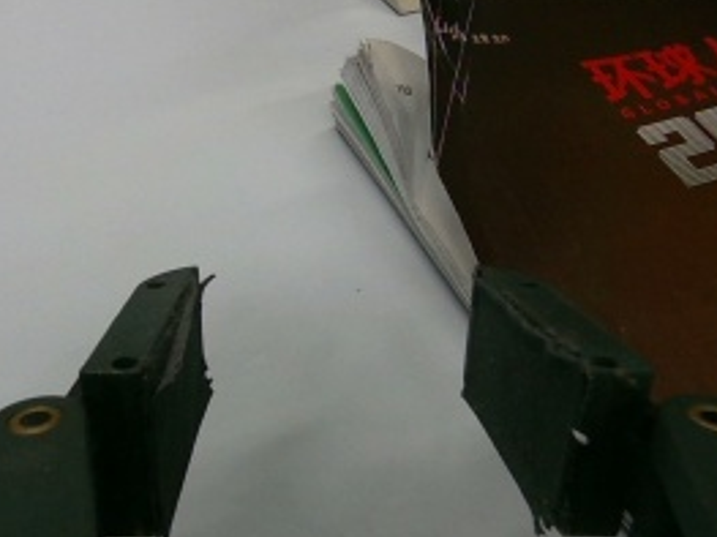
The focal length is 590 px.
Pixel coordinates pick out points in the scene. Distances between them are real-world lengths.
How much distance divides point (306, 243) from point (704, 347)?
9.4 cm

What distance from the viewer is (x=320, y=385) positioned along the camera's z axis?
0.432 feet

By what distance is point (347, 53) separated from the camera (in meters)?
0.229

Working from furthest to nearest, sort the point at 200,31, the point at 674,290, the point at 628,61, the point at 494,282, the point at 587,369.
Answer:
1. the point at 200,31
2. the point at 628,61
3. the point at 674,290
4. the point at 494,282
5. the point at 587,369

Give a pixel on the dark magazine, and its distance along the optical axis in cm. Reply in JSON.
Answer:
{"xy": [693, 186], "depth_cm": 16.4}

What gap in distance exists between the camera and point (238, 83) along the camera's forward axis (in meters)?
0.216

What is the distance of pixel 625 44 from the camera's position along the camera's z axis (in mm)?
195

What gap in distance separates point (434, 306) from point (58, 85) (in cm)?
17.2

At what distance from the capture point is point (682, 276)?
0.481 ft

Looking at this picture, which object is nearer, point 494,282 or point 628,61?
point 494,282

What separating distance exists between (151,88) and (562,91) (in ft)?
0.465

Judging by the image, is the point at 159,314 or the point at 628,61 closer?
the point at 159,314

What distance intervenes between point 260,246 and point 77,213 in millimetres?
59

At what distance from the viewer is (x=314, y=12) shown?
253mm

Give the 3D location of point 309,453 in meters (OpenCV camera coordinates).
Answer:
(-0.010, 0.038, 0.121)

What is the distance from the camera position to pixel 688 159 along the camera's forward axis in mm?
170

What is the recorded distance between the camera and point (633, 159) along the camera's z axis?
16.9cm

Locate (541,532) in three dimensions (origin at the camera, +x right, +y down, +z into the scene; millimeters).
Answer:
(32, 47, 108)
